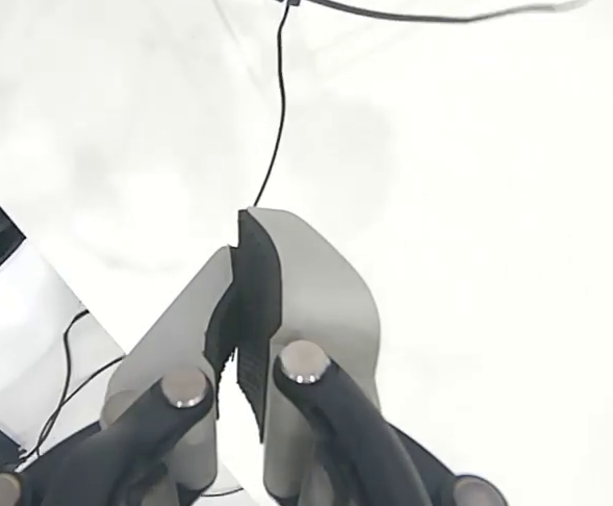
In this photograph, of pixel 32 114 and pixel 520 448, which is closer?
pixel 32 114

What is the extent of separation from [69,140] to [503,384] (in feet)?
1.072

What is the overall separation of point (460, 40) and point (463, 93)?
2.8 centimetres

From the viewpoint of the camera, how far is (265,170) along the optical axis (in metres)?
0.266

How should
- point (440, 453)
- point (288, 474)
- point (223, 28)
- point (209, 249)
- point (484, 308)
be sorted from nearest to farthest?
point (288, 474), point (223, 28), point (209, 249), point (484, 308), point (440, 453)

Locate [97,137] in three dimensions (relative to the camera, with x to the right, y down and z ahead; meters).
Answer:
(-0.106, -0.056, 0.241)

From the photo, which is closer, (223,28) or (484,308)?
(223,28)

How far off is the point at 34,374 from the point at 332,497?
118.5 cm

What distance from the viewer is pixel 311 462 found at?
78mm

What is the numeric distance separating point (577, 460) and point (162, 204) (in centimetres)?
39.1

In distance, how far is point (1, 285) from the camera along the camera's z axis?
58.7 centimetres

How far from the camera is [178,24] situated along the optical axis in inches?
8.78

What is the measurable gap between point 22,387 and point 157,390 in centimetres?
119.5

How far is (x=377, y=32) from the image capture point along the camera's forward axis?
242 millimetres

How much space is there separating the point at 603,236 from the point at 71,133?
32.0cm

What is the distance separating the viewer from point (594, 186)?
1.011 ft

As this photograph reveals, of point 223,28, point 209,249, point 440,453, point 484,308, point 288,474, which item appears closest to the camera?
point 288,474

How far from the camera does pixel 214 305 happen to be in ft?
0.326

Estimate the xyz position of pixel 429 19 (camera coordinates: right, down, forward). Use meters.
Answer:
(0.060, -0.114, 0.243)

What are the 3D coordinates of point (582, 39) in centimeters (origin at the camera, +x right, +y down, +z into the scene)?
(14.4, -11.1, 26.2)

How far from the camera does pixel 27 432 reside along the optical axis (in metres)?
1.128

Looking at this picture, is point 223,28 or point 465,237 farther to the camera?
point 465,237

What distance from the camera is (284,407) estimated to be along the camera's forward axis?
0.077 m
